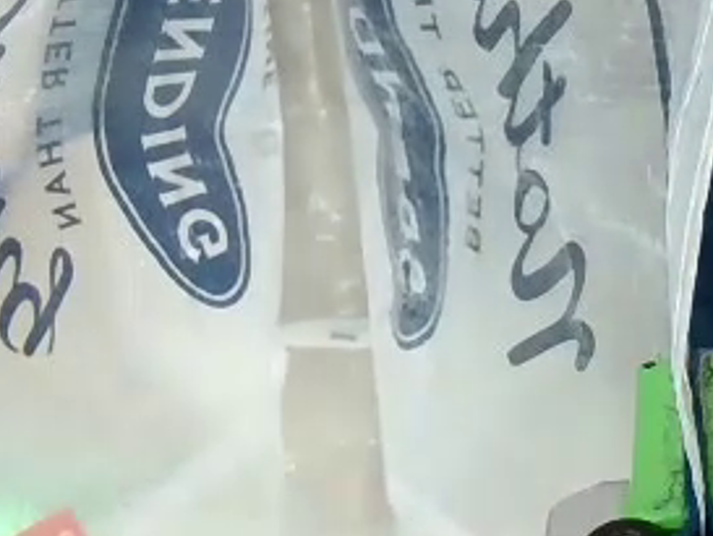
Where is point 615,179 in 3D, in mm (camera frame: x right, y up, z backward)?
(35, 12, -126)

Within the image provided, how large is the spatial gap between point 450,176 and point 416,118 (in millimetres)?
15

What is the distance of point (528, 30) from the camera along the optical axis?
5.25 inches

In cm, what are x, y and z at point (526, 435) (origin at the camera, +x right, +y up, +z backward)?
(2.9, -2.9, -16.3)

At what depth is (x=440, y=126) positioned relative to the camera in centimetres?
16.9

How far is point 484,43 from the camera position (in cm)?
14.5

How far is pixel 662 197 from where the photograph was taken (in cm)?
11.8

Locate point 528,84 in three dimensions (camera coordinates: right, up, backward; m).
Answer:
(0.025, 0.027, -0.139)

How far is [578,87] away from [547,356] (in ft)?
0.154

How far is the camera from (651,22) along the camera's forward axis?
4.22 inches

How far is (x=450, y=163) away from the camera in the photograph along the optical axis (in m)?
0.169

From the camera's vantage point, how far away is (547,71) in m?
0.133

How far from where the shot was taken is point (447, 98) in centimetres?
16.2

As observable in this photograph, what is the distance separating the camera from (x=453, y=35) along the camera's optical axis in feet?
0.498
